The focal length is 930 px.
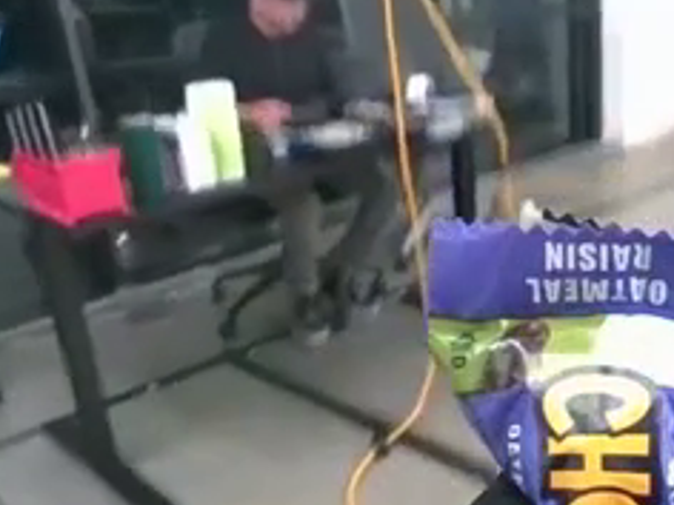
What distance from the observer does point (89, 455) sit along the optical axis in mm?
2699

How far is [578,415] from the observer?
8.6 cm

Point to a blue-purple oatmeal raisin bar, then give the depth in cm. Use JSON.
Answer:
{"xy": [626, 440], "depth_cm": 8.4}

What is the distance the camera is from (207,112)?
2480 mm

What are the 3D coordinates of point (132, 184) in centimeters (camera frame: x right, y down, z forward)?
(-46.9, -15.7, 236.1)

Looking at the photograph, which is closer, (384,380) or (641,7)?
(384,380)

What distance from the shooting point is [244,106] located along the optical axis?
2.92 m

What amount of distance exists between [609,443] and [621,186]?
4748 mm

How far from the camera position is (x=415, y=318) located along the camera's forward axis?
3601mm

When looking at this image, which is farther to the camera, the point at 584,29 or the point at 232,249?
the point at 584,29

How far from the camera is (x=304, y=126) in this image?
2845 millimetres

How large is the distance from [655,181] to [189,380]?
2.62 meters

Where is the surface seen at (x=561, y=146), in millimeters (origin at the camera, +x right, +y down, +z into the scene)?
(1274, -601, 5176)

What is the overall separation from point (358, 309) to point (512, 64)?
1.89 metres

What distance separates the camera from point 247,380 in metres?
3.22

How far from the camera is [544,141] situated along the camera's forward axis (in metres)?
5.15

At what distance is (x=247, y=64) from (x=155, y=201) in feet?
3.35

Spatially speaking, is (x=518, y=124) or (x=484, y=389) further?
(x=518, y=124)
